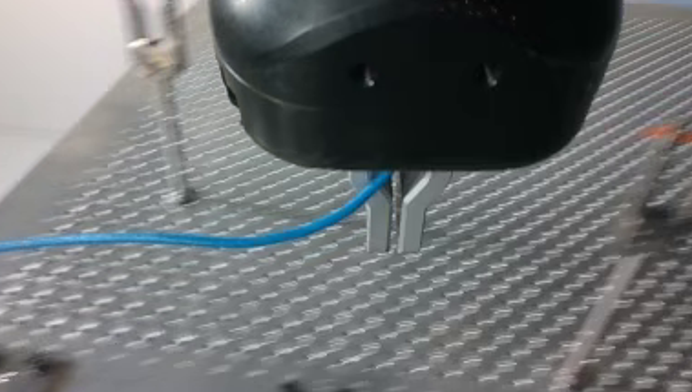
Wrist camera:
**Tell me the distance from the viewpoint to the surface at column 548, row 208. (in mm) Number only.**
436

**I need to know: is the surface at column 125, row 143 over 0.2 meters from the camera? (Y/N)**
Y

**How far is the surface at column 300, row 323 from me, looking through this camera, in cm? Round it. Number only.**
34

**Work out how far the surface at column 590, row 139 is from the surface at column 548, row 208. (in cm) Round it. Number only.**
12

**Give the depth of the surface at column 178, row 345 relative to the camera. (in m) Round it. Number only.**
0.33

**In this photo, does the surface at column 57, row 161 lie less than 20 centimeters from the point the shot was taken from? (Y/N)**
N

